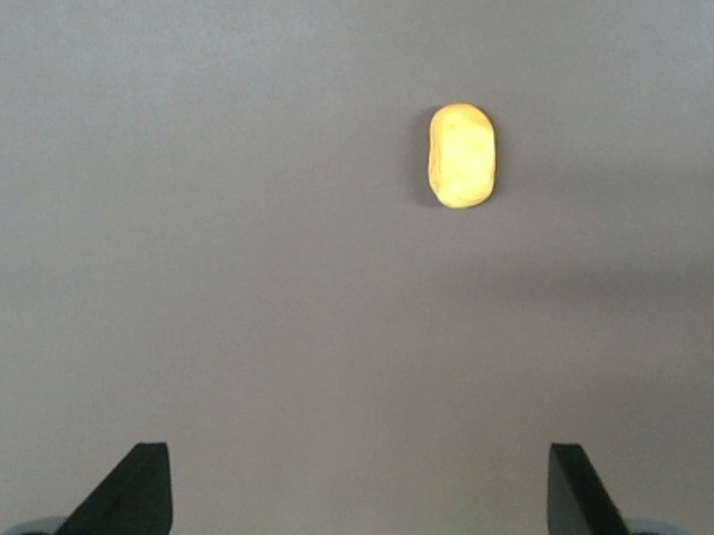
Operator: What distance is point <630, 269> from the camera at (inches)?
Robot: 23.6 inches.
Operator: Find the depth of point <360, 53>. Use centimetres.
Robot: 57.4 centimetres.
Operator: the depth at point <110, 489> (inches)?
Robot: 5.2 inches.
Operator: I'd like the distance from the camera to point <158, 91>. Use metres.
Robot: 0.600 metres.
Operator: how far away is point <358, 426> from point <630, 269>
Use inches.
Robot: 12.3 inches.
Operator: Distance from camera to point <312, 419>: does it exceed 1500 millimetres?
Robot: No.
